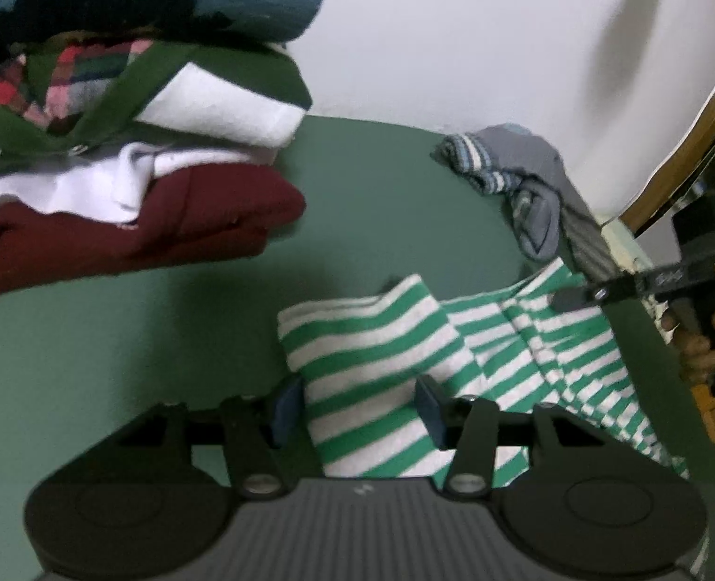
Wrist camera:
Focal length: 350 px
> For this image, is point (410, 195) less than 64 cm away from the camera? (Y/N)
Y
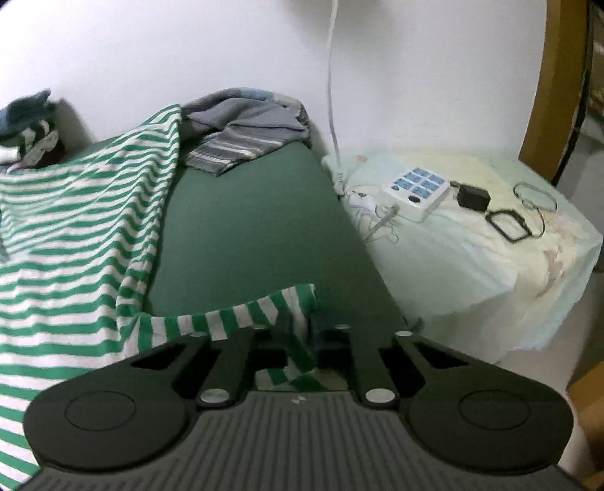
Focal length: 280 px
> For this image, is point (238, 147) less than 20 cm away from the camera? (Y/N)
N
